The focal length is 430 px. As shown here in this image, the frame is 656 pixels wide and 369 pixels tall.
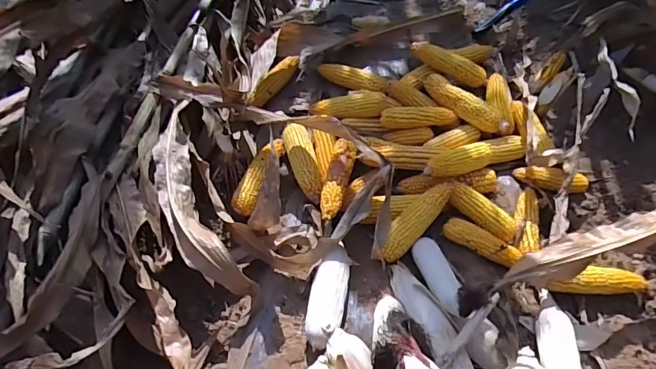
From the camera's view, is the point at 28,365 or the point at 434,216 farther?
the point at 434,216

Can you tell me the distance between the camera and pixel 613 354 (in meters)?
0.72

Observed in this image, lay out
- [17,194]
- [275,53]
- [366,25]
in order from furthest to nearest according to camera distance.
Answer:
[366,25]
[275,53]
[17,194]

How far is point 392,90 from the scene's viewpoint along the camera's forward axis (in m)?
1.00

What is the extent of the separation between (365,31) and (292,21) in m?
0.20

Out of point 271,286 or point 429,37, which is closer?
point 271,286

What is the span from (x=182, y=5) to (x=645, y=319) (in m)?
1.15

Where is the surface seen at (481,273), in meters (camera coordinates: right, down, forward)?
(0.281, 0.163, 0.791)

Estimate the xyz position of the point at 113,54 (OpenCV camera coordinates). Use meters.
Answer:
(-0.480, -0.292, 0.967)

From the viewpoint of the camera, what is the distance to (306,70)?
1113mm

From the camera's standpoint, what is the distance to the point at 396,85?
99.2 centimetres

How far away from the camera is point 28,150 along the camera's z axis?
2.466ft

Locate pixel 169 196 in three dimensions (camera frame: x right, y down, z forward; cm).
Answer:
(-28.7, 2.1, 78.5)

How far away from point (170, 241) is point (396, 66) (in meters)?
0.69

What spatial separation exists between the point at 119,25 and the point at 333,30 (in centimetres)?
53.1

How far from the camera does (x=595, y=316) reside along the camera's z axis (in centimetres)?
76.4

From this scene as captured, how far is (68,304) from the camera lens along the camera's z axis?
68.7 cm

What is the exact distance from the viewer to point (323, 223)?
82.3 centimetres

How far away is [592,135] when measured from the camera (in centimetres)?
102.2

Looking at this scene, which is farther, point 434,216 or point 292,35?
point 292,35

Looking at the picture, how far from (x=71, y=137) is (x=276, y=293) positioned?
1.601 feet

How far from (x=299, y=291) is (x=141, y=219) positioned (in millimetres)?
307

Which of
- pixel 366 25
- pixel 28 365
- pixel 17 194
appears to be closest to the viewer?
pixel 28 365
